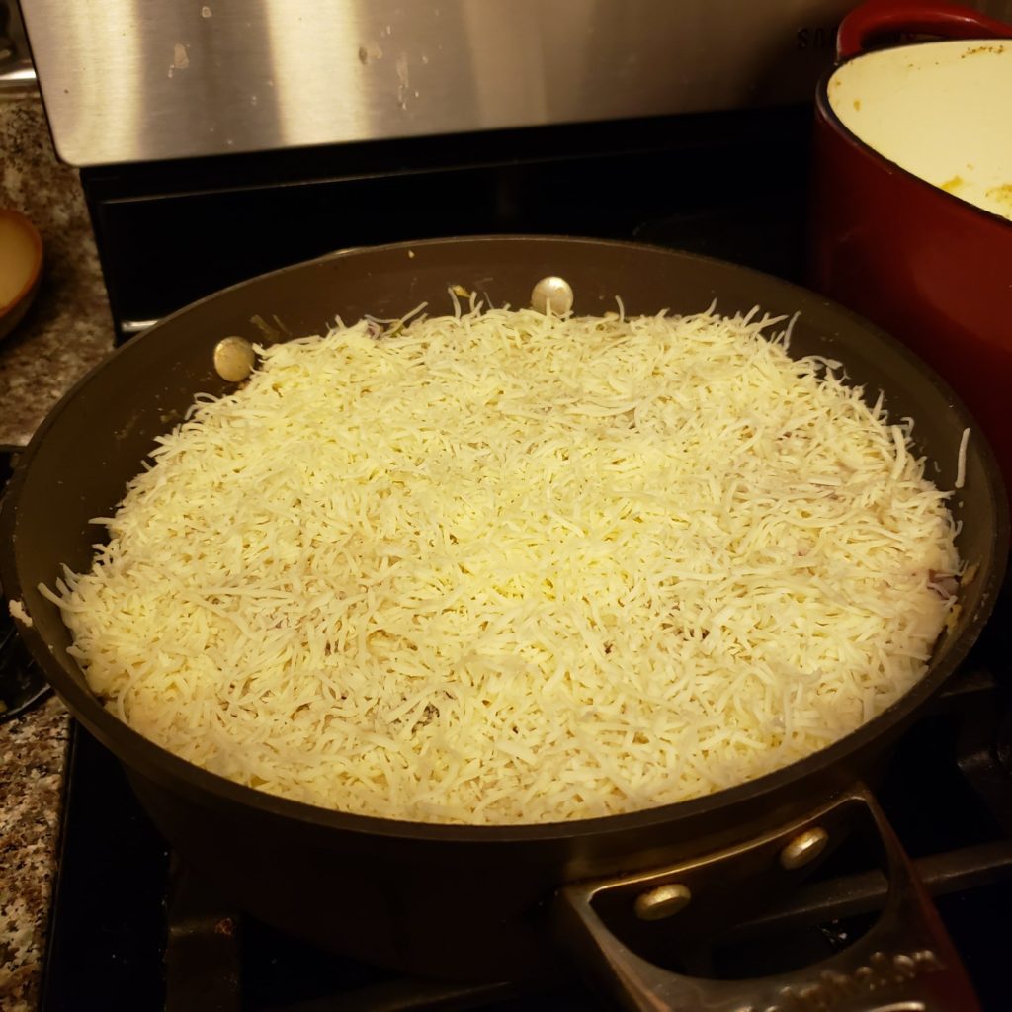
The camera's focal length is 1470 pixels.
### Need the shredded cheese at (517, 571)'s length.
Roughly 26.4 centimetres

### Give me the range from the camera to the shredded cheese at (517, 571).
Roughly 42.9 centimetres

